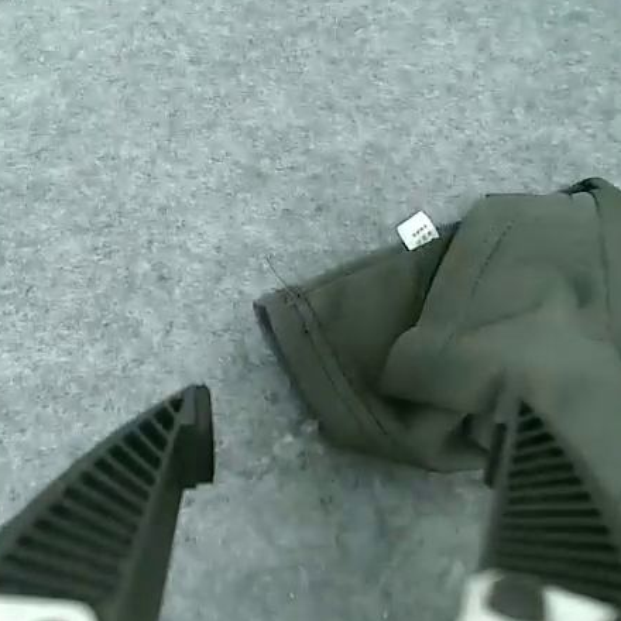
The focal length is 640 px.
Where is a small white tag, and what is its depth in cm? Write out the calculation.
Position in the image: (417, 232)
Opposite edges: (402, 241), (431, 223)
Size in the image = sqrt((431 - 402)^2 + (241 - 223)^2) = 34 px
True size ≈ 1.6 cm
Depth = focal length * true size / size in the image = 640 * 1.6 / 34 = 30.1 cm
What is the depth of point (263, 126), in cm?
30.4
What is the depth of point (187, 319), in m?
0.265
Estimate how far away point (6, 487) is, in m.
0.237
